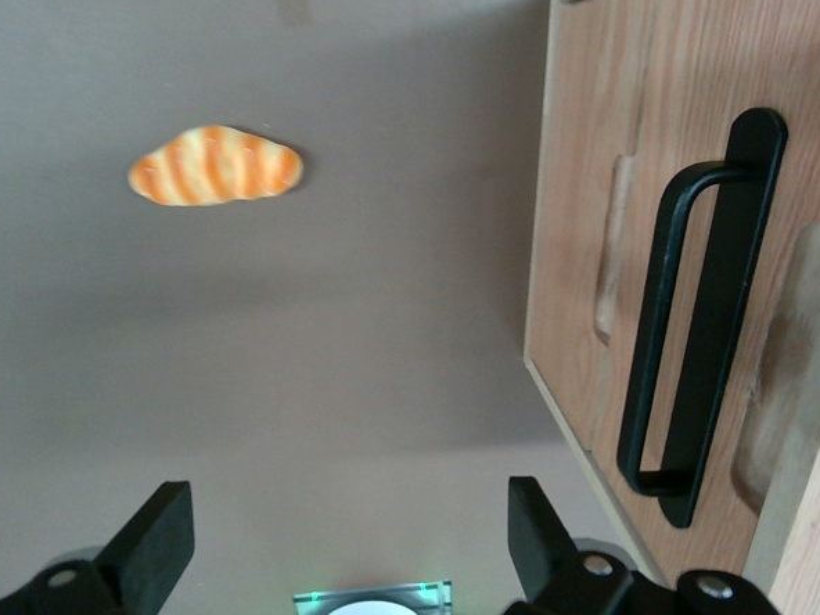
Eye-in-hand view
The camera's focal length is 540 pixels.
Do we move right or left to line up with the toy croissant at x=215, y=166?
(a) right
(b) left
b
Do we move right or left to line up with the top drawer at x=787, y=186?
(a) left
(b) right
b
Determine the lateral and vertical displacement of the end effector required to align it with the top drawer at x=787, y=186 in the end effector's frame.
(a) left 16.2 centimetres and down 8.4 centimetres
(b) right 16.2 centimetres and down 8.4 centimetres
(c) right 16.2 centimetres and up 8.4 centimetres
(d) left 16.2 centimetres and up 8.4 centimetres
c
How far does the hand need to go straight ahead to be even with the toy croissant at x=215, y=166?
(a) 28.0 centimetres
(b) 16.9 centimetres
a
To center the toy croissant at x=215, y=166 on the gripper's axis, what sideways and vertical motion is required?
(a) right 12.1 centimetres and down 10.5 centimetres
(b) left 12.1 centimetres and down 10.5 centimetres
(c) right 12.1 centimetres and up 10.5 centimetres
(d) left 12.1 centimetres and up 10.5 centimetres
d
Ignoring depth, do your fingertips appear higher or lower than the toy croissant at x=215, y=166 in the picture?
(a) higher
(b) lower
b
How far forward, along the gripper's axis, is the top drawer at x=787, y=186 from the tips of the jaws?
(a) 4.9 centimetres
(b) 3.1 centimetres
a
